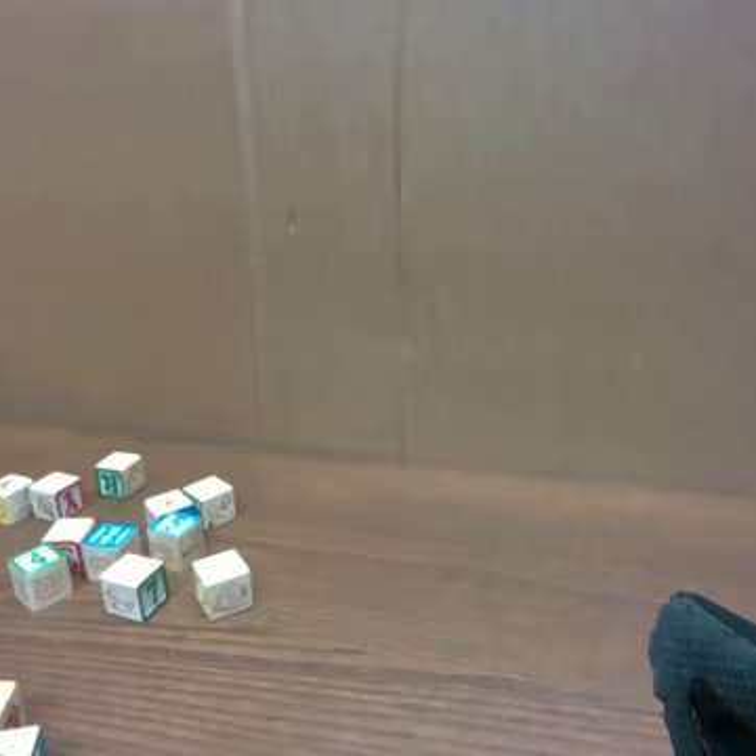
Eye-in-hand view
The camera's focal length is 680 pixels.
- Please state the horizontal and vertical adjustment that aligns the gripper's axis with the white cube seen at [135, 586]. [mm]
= left by 125 and down by 232
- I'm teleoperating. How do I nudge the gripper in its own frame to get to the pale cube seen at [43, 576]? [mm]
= left by 195, down by 244 and forward by 288
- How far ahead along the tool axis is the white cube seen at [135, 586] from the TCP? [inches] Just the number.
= 10.5
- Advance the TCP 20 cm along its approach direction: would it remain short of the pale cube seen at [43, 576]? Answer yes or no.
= yes
